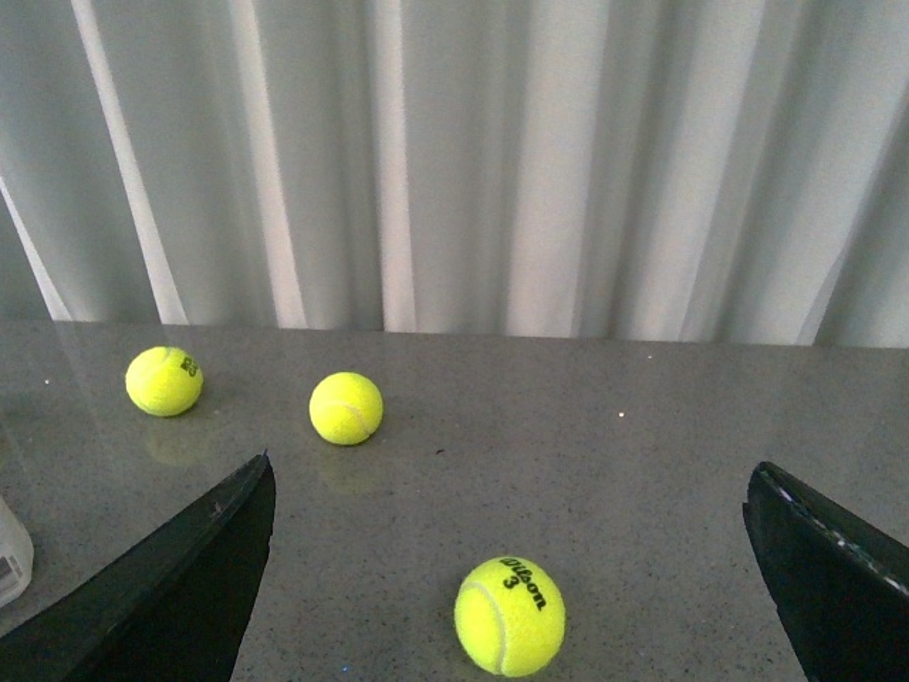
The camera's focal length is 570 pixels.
[request] sideways + vertical offset from gripper axis to the ball at pixel <509, 607>
Report lengths in centimetres.
[reply] right: 2.3 / down: 22.2
[request] How far forward must the end effector still travel before its fingertips come level with the ball at pixel <509, 607> (centimetres)? Leave out the unit.
[reply] 13.0
